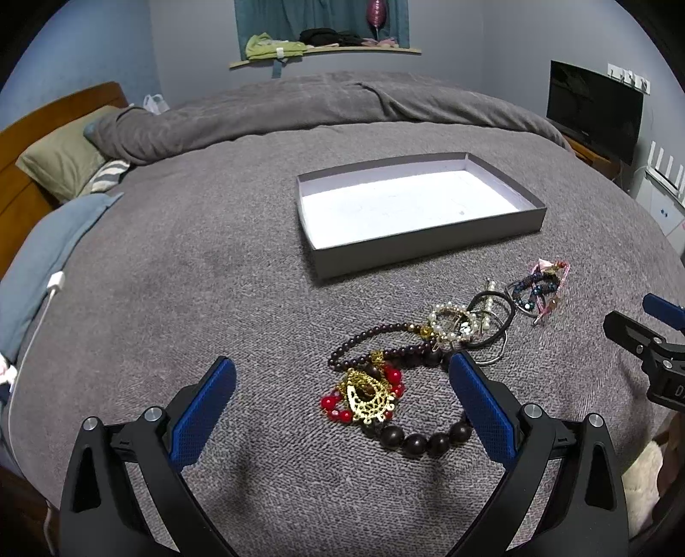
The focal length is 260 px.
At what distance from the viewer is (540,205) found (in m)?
0.257

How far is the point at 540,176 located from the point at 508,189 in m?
0.200

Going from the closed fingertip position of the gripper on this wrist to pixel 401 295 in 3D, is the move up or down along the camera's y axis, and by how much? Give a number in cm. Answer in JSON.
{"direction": "up", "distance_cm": 2.4}

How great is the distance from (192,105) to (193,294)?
1215 millimetres

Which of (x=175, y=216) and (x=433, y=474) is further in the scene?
(x=175, y=216)

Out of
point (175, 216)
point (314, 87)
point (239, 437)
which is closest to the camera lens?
point (239, 437)

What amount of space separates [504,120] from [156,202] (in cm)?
104.5

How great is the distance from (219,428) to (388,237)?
0.657 feet

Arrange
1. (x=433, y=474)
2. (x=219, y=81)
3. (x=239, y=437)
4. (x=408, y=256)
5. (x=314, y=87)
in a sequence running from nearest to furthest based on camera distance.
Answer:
(x=433, y=474), (x=239, y=437), (x=408, y=256), (x=314, y=87), (x=219, y=81)

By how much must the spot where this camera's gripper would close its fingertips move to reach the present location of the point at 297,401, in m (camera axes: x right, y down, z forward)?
(-0.029, 0.042, 0.028)

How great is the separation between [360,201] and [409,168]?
11.2cm

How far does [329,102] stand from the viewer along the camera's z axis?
0.656 metres

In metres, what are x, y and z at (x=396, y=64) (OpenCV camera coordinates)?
(0.464, -1.891, 1.659)

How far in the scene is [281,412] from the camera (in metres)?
0.152

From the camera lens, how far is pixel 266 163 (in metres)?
0.495

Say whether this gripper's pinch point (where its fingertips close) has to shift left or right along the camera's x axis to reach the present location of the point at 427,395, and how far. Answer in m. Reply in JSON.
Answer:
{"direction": "right", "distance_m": 0.056}

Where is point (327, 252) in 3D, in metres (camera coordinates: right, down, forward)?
(-0.013, -0.026, 0.223)

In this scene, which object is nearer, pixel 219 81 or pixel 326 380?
pixel 326 380

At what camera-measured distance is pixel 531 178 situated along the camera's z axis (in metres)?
0.383

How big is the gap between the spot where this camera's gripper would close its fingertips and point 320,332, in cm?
7.3

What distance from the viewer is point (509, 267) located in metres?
0.229

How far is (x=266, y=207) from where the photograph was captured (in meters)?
0.357

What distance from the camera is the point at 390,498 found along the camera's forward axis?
4.41 inches

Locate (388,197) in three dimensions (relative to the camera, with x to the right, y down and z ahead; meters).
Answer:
(0.063, -0.118, 0.346)

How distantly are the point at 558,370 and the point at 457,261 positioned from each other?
143mm

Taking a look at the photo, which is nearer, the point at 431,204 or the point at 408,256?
the point at 408,256

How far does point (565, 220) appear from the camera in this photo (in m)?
0.279
